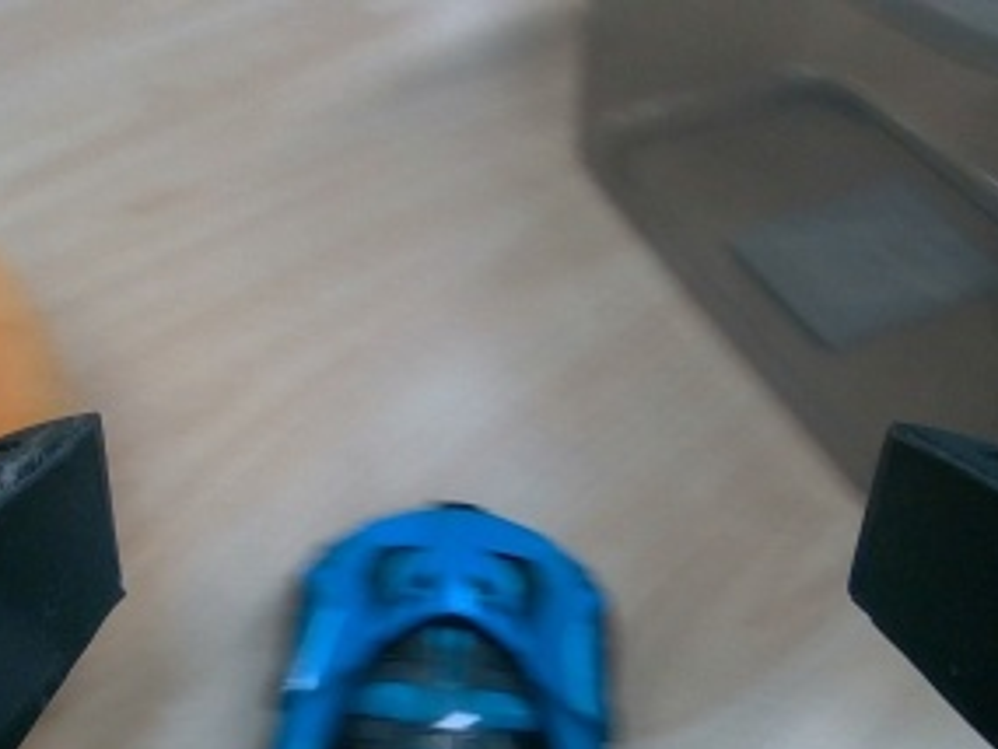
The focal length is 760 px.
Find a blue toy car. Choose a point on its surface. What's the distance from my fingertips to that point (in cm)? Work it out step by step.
Where the fingertips would meet: at (478, 471), depth ≈ 11.4 cm
Blue toy car: at (446, 708), depth ≈ 14.5 cm
Ahead = object depth − fingertip depth = 14.5 − 11.4 = 3.1 cm
Right of the fingertips ≈ -0.3 cm
Down from the fingertips ≈ 4.8 cm
Total distance = √(ahead² + right² + down²) = √(3.1² + (-0.3)² + 4.8²) = 5.7 cm
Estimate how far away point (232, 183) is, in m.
0.272
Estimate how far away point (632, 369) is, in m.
0.222
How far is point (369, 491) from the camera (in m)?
0.201
